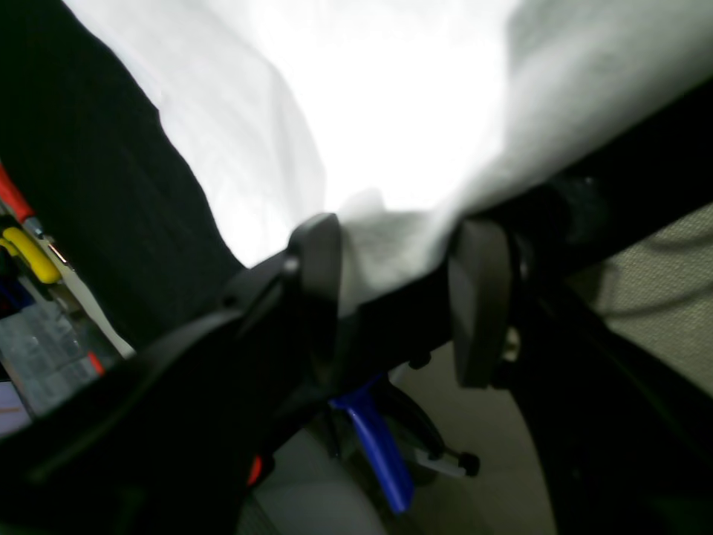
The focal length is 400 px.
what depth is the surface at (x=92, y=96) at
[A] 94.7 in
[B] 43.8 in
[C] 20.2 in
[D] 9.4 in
[D] 9.4 in
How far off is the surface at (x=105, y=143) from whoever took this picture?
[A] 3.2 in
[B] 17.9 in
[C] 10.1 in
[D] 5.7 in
[C] 10.1 in
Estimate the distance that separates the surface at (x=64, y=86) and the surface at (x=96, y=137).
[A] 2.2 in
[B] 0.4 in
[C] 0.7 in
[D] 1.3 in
[D] 1.3 in
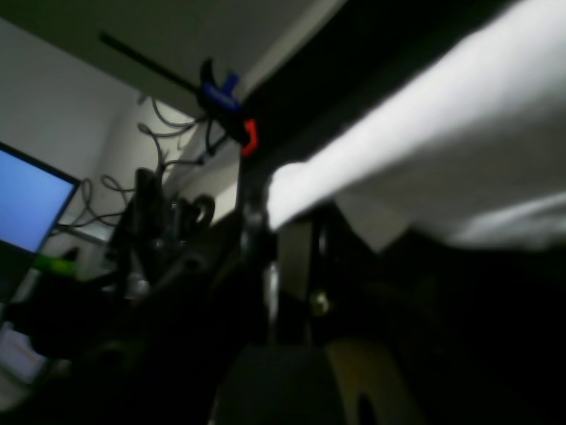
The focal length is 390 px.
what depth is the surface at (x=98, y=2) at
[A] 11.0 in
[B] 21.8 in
[B] 21.8 in
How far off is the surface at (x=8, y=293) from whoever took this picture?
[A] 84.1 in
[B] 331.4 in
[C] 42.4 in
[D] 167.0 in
[C] 42.4 in
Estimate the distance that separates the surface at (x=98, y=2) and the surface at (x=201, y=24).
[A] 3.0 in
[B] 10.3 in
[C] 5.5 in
[C] 5.5 in
